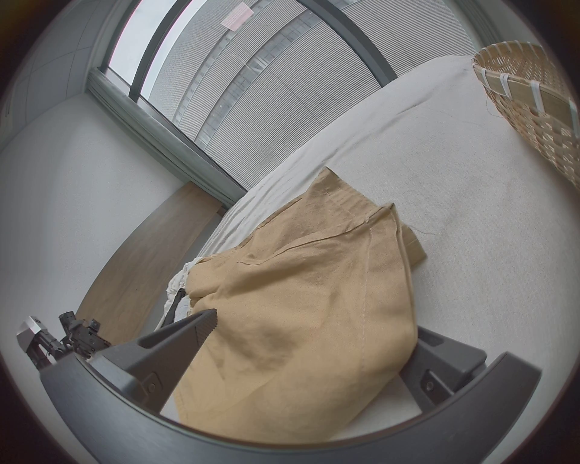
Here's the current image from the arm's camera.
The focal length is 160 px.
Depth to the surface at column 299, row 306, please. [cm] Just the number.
10.4
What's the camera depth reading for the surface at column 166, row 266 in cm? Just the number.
84.8
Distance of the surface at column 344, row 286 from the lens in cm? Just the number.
9.7
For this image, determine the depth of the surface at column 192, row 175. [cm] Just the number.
116.4
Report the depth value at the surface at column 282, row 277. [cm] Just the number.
12.9
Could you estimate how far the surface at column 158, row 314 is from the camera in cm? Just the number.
68.7
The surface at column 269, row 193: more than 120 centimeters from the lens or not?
nope
